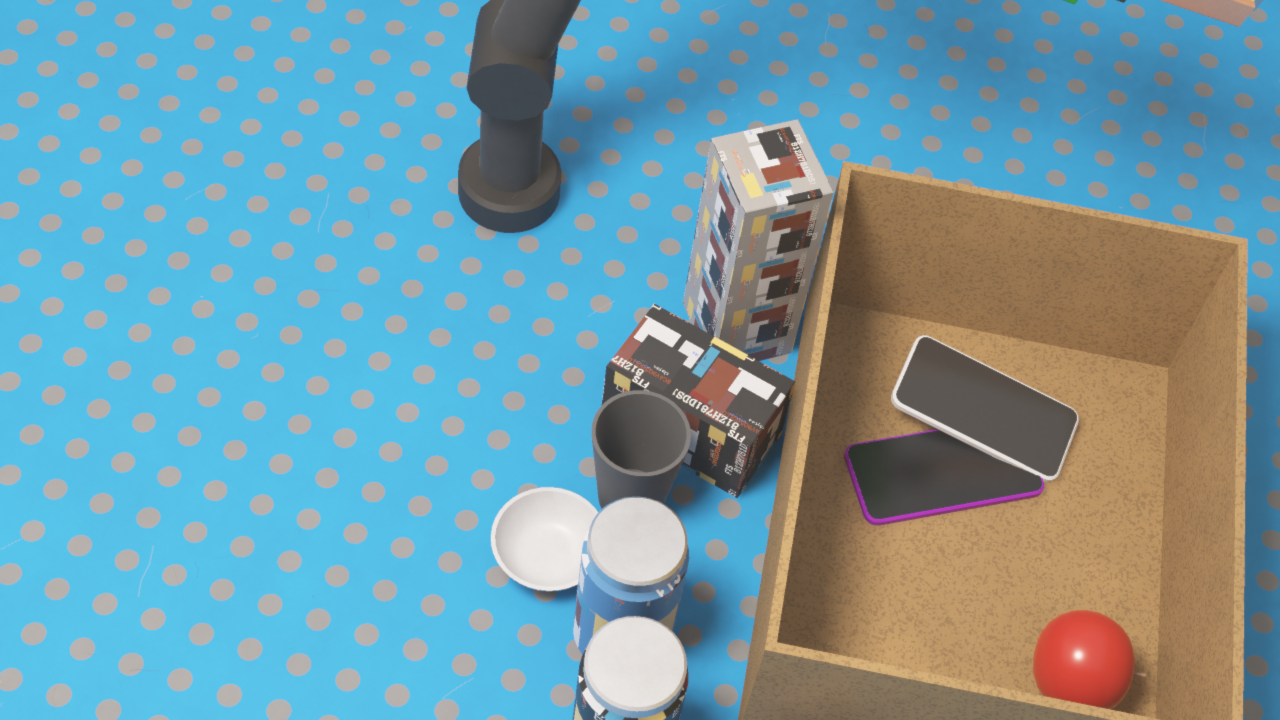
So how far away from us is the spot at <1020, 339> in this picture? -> I'd estimate 1.6 meters.
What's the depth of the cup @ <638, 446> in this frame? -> Around 1.4 meters.
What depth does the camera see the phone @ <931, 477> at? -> 1.5 meters or so.
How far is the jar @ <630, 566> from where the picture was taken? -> 1.3 meters.
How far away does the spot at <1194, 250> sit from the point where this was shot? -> About 1.4 meters.
